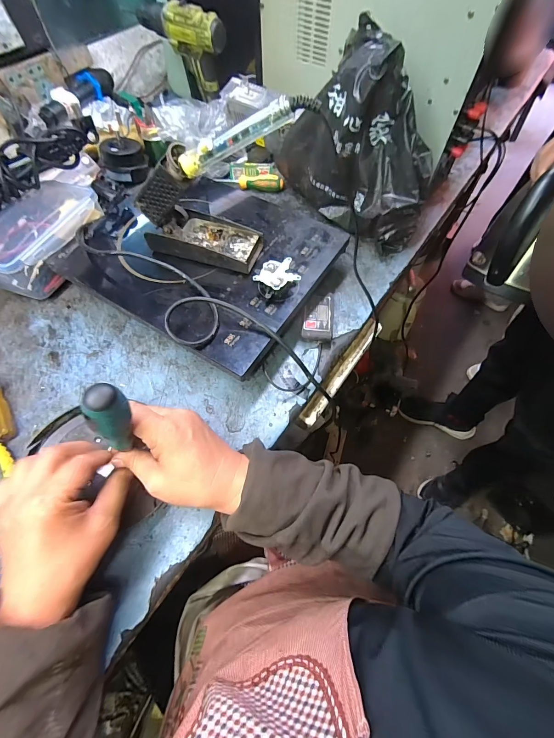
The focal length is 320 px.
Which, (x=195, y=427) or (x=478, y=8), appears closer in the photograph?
(x=195, y=427)

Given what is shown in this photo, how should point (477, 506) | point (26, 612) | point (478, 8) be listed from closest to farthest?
point (26, 612) < point (478, 8) < point (477, 506)

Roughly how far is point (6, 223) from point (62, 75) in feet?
1.177

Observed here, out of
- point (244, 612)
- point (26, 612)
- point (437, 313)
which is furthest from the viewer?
point (437, 313)

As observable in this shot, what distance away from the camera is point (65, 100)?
0.620m

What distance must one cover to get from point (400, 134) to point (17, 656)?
2.282 feet

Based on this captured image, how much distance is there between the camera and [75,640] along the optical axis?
0.254 metres

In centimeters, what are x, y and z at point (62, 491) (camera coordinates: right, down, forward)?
(-18.4, 10.5, 27.7)

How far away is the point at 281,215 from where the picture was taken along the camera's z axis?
53.6cm

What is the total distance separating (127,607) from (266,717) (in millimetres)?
190

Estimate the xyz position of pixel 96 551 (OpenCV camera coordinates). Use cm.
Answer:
(-16.0, 16.2, 28.5)

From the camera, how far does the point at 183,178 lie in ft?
1.290

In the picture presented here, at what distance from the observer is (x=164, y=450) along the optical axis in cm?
28.6

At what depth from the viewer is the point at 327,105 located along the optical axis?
49.0 cm

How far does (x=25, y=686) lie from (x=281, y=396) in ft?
1.120

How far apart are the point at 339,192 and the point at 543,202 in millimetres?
306

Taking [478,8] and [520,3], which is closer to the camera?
[478,8]

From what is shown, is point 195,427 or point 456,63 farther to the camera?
point 456,63

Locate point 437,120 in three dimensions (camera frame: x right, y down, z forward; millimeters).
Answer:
(260, -402, 523)

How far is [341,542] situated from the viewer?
1.018 ft

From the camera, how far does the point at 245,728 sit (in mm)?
193

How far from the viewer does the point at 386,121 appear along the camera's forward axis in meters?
0.471

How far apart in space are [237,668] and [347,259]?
0.560m
